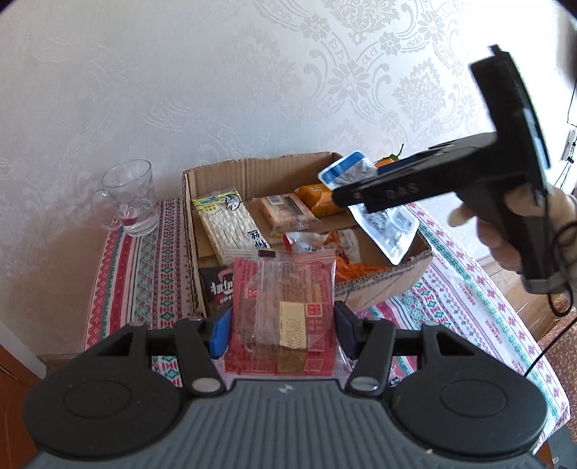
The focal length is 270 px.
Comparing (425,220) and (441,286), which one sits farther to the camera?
(425,220)

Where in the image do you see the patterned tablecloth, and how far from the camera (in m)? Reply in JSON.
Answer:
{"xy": [144, 274], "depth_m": 0.314}

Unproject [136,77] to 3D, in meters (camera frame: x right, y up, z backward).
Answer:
(-0.212, 0.233, -0.286)

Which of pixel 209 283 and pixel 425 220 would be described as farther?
pixel 425 220

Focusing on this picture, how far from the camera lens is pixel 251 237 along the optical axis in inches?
12.93

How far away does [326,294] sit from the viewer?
0.145 meters

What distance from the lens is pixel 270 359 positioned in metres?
0.124

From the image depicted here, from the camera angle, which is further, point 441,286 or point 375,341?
point 441,286

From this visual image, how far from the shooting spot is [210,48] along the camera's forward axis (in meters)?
0.297

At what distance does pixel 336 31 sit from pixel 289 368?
0.451 metres

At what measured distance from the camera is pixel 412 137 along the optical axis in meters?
0.503

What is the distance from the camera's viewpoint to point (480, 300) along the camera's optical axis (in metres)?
0.300

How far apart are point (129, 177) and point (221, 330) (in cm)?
34.2

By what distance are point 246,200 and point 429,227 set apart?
316 millimetres

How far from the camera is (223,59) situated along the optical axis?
314 mm

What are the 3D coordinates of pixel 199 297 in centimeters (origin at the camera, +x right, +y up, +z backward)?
(-7.1, -4.6, -21.2)

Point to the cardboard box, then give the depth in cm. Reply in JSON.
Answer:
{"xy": [382, 285], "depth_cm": 25.6}

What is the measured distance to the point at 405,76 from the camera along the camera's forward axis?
0.405m

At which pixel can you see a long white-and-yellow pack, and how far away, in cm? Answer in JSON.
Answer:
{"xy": [227, 224], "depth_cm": 33.9}

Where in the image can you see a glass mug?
[130,197]

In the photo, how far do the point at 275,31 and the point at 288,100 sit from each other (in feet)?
0.386

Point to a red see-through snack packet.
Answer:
(283, 310)
